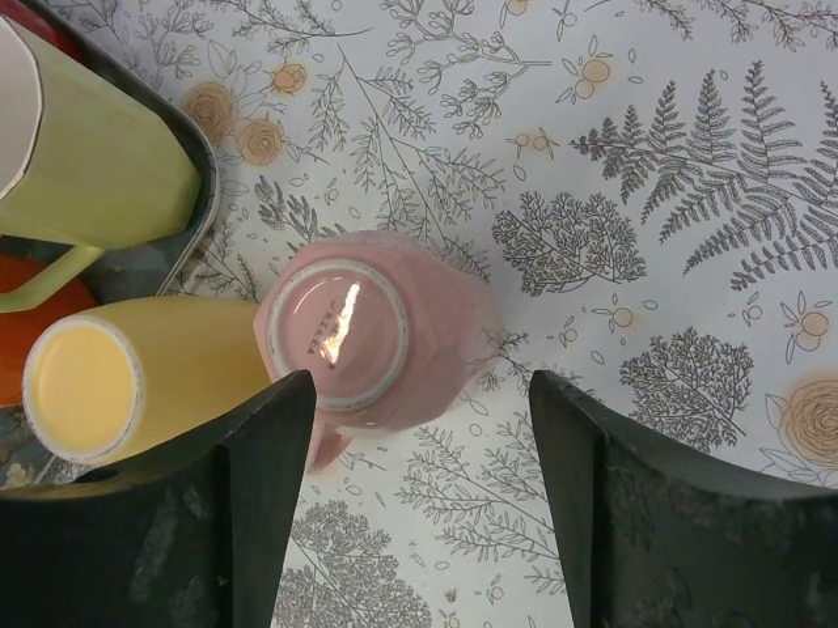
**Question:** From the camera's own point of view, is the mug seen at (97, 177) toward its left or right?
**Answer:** Left.

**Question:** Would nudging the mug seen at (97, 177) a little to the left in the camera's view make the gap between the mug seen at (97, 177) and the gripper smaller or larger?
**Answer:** Larger.

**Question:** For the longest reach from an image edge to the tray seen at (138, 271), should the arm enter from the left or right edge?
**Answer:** Right.

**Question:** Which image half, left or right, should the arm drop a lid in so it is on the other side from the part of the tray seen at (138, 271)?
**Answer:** Right.

